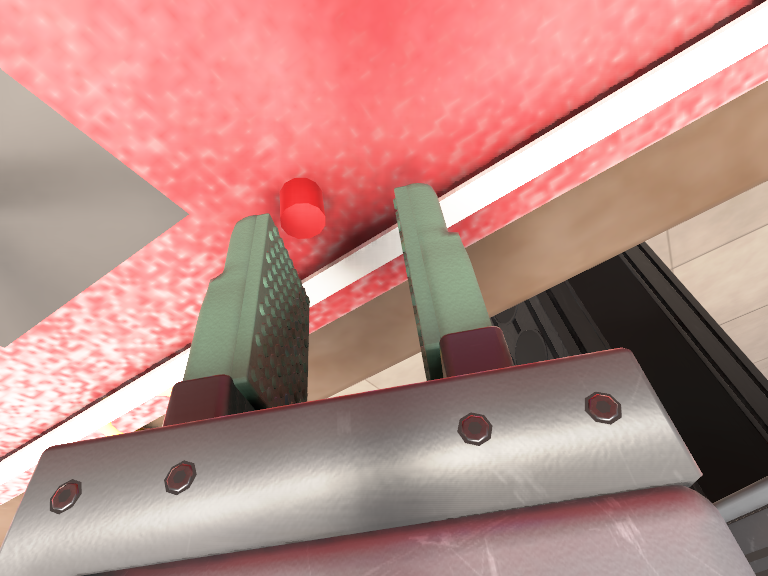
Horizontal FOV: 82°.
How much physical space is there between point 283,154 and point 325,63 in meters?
0.030

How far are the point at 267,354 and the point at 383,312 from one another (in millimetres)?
118

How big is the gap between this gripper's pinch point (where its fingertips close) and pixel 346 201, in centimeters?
2.7

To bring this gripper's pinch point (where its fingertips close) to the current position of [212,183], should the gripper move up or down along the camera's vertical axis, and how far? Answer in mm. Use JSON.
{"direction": "up", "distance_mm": 21}

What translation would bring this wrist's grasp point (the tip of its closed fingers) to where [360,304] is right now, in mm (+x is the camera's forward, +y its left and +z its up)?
(60, -1, -18)

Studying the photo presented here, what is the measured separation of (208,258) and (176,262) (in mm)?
11

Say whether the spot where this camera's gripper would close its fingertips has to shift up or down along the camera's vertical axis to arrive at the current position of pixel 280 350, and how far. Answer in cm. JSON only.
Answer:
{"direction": "down", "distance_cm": 2.6}

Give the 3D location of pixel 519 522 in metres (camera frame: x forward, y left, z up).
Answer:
(0.053, -0.016, -0.028)

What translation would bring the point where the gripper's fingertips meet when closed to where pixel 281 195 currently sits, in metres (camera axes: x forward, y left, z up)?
(0.010, 0.022, 0.018)

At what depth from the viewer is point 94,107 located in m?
0.116

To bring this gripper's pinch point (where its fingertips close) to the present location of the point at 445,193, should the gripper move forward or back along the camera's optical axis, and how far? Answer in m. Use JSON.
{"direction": "forward", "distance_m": 0.025}

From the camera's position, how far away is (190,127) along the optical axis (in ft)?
0.406

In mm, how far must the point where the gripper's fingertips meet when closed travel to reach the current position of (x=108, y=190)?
75

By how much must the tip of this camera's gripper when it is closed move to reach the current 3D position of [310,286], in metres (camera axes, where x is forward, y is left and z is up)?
(0.035, 0.017, -0.011)

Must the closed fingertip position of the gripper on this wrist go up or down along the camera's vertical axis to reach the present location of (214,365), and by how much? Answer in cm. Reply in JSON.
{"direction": "down", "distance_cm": 2.6}

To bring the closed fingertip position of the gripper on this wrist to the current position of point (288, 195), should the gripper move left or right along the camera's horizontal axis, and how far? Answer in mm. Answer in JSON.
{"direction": "left", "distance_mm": 19}

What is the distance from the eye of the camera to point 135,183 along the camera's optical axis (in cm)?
13.3

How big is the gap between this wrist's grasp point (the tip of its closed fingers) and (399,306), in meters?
0.082

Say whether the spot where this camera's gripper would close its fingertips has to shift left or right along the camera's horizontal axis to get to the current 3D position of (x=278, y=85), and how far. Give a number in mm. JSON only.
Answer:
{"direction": "left", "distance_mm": 18}

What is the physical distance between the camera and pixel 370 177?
145 millimetres
